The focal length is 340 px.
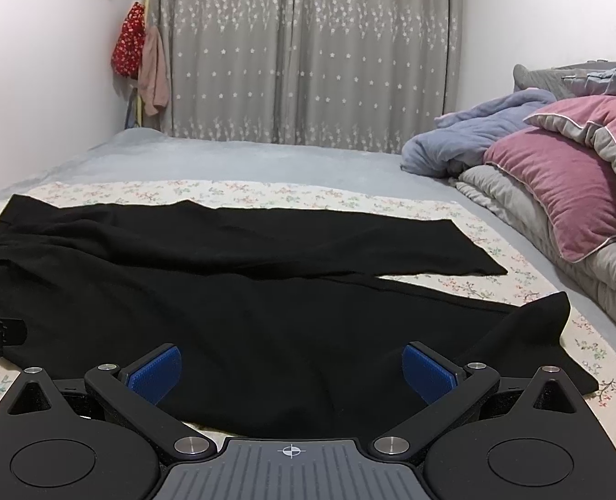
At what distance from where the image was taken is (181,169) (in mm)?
887

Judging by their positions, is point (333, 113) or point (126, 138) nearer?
point (126, 138)

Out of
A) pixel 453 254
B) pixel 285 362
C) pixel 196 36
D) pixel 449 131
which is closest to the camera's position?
pixel 285 362

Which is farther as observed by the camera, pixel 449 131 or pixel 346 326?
pixel 449 131

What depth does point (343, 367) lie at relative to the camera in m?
0.263

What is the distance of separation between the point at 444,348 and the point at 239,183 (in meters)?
0.594

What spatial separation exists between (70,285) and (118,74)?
2.365 m

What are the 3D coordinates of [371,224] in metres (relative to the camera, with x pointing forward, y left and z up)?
(0.562, -0.106, 0.044)

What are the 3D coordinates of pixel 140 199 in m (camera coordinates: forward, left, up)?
(0.626, 0.341, 0.106)

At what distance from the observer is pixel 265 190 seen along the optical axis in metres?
0.720

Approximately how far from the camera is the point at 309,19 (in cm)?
191.7

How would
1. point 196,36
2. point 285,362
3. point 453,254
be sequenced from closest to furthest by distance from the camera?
point 285,362, point 453,254, point 196,36

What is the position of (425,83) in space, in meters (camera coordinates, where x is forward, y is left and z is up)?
(2.077, -0.831, 1.174)

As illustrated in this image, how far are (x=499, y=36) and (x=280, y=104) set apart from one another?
151.4 centimetres

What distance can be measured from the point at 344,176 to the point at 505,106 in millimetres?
781

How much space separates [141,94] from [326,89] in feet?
4.304

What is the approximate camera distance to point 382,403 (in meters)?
0.222

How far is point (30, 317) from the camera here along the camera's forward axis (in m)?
0.261

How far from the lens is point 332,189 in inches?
30.83

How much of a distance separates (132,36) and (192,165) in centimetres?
171.0

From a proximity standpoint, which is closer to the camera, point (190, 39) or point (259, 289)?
point (259, 289)

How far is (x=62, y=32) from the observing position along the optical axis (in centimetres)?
121.7

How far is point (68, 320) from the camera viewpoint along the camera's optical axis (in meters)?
0.274
